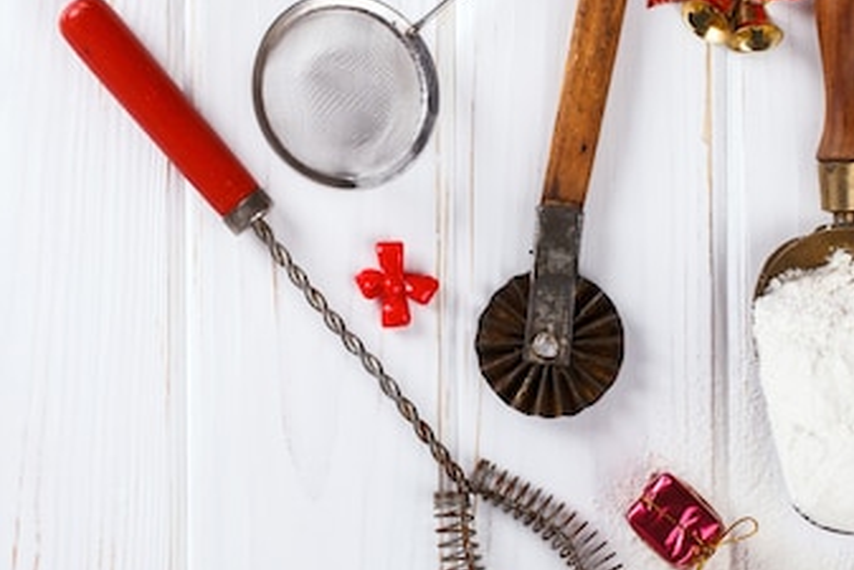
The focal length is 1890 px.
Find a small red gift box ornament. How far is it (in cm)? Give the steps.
Location: (682, 525)
Endpoints: (639, 495), (715, 551)
Size in the image = sqrt((715 - 639)^2 + (551 - 495)^2) = 94 px
True size: about 3.2 cm
Depth = focal length * true size / size in the image = 1890 * 3.2 / 94 = 64.3 cm
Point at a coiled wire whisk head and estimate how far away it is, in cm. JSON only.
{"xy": [470, 558], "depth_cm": 64.0}
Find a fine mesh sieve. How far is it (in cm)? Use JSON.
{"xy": [345, 89], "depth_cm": 63.9}
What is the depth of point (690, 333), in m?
0.651
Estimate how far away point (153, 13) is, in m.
0.647
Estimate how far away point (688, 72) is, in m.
0.646
